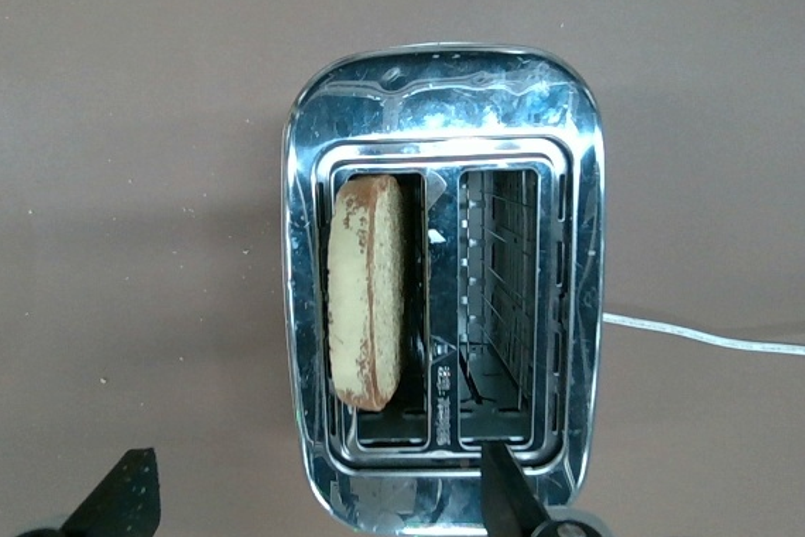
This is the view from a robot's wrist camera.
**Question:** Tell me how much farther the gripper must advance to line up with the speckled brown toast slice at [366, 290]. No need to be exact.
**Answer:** about 6 cm

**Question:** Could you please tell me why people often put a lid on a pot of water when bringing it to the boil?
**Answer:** A lid keeps the heat in, so the water boils sooner.

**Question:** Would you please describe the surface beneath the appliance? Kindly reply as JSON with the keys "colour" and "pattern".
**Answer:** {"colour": "greyish brown", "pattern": "plain"}

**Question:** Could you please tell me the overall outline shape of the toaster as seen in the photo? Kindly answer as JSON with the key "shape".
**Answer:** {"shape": "rounded rectangle"}

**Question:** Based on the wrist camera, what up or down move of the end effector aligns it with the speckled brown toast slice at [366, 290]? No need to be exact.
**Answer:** up: 4 cm

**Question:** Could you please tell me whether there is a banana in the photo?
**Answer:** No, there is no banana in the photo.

